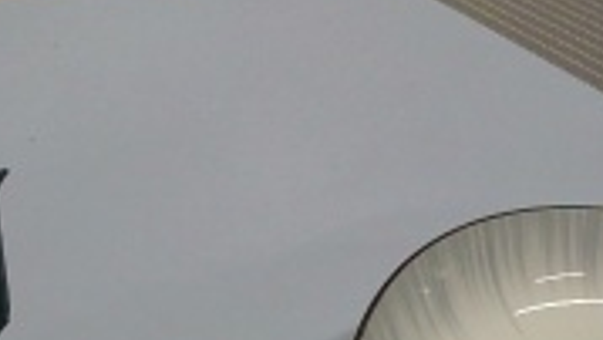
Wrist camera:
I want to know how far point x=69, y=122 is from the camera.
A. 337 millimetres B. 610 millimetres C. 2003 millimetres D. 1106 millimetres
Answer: A. 337 millimetres
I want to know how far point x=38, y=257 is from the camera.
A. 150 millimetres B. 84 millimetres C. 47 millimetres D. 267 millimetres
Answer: D. 267 millimetres
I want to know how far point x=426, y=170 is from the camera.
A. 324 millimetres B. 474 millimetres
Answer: A. 324 millimetres
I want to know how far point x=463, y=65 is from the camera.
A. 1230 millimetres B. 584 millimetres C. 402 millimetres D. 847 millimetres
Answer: C. 402 millimetres
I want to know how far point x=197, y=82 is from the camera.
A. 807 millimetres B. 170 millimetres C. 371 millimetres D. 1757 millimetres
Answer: C. 371 millimetres
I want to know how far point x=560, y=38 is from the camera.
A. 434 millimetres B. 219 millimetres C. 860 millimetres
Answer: A. 434 millimetres
